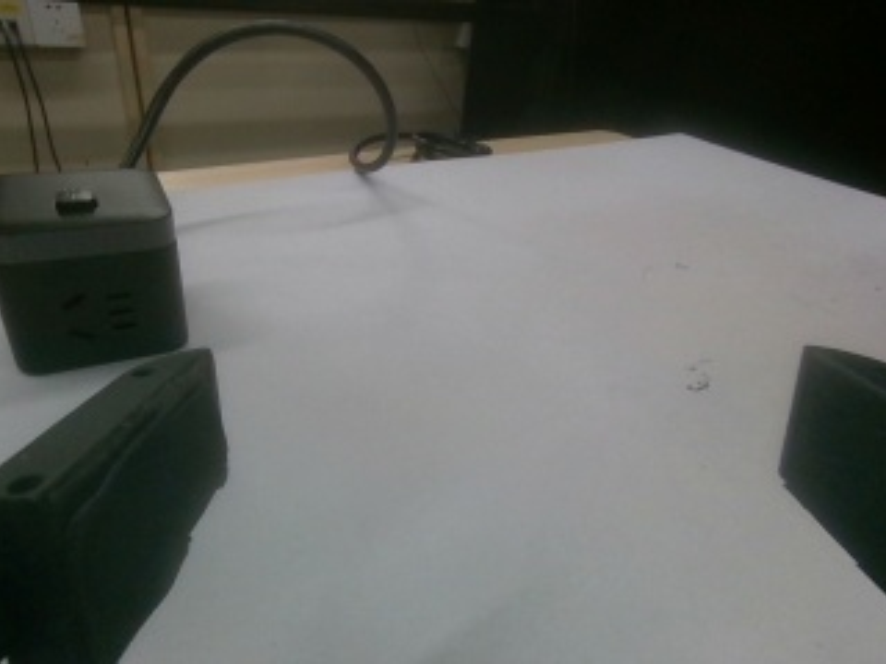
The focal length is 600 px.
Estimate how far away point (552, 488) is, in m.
0.20
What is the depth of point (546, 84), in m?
1.43
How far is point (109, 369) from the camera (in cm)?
22.7
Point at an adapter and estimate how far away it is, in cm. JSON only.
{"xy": [73, 228], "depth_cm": 20.0}
